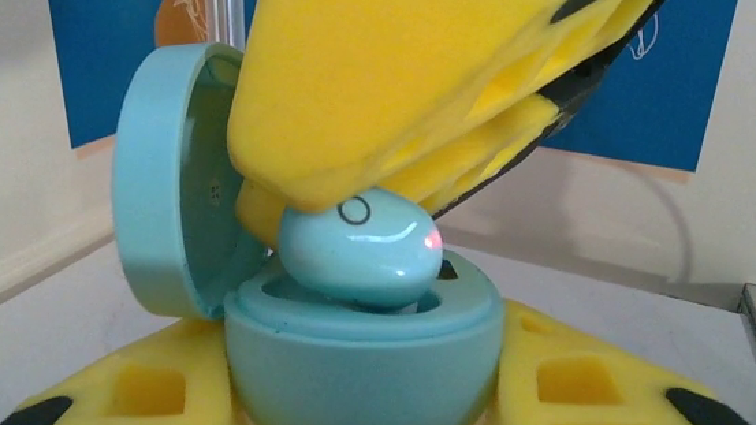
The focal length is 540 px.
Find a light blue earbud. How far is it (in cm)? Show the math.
Location: (372, 253)
Edge pixels: (281, 228), (440, 262)
Span in pixels = sqrt((440 - 281)^2 + (262 - 228)^2) = 163 px
Actual span ≈ 2.0 cm
Depth = focal length * actual span / span in pixels = 540 * 2.0 / 163 = 6.6 cm
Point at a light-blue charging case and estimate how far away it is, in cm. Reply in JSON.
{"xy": [347, 383], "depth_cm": 6.3}
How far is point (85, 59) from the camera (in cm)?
62.6
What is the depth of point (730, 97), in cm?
57.9
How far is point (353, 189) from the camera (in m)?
0.06
